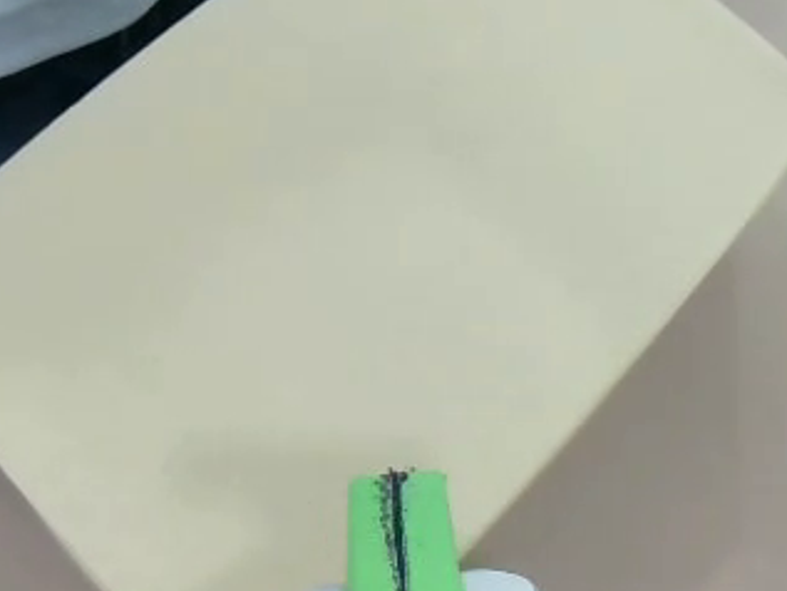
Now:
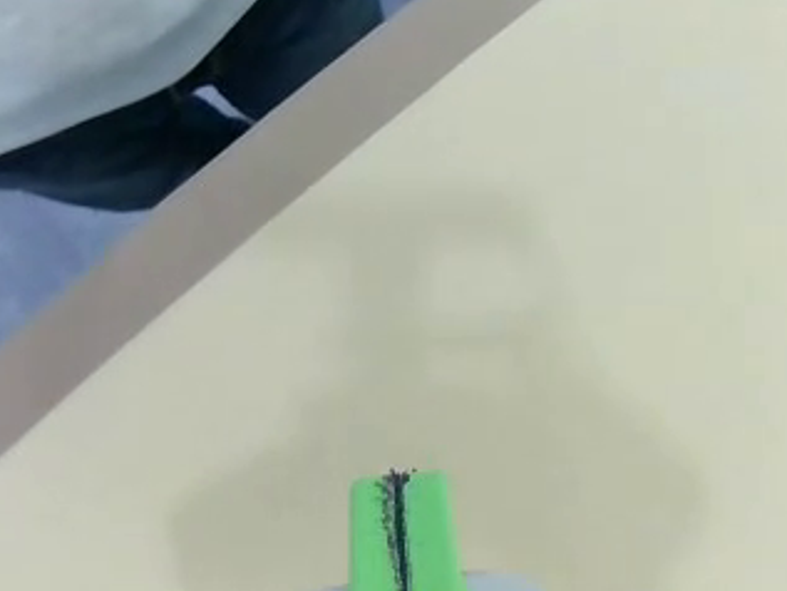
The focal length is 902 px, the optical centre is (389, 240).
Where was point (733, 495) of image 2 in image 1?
[554, 188]
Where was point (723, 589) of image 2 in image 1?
[560, 262]
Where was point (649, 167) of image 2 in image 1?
out of view
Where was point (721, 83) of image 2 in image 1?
out of view
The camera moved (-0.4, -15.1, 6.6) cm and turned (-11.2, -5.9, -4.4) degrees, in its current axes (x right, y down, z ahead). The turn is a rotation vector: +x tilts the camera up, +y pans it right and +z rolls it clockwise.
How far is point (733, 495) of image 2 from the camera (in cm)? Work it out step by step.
Match in image 1: (554, 188)
Lens distortion: too large to triangulate
Depth by eye ≈ 24.6 cm
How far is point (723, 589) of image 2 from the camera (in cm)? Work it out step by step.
Match in image 1: (560, 262)
Lens distortion: too large to triangulate
Depth by eye ≈ 24.2 cm
